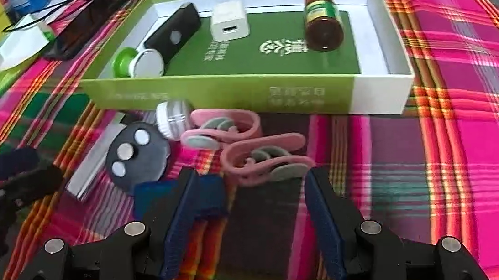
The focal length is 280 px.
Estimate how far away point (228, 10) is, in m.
0.25
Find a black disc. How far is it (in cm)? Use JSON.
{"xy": [135, 155], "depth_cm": 16.0}
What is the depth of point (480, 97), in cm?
16.1
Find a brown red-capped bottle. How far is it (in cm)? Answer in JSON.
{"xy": [322, 20], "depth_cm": 19.8}
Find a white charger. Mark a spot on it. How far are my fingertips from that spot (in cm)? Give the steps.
Where the fingertips would meet: pixel (252, 180), depth ≈ 12.9 cm
White charger: pixel (229, 22), depth ≈ 23.8 cm
Forward = object depth - fingertip depth = 23.8 - 12.9 = 10.9 cm
Right of the fingertips ≈ -1.8 cm
Down from the fingertips ≈ -10.7 cm
Straight-line distance = sqrt(forward^2 + right^2 + down^2) = sqrt(10.9^2 + (-1.8)^2 + (-10.7)^2) = 15.4 cm
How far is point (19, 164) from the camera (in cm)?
15.2
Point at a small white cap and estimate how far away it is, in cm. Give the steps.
Pixel: (173, 116)
Edge pixels: (170, 101), (174, 141)
Apparent size = sqrt((174 - 170)^2 + (141 - 101)^2) = 40 px
Actual size ≈ 2.5 cm
Distance = focal length * actual size / apparent size = 280 * 2.5 / 40 = 17.5 cm
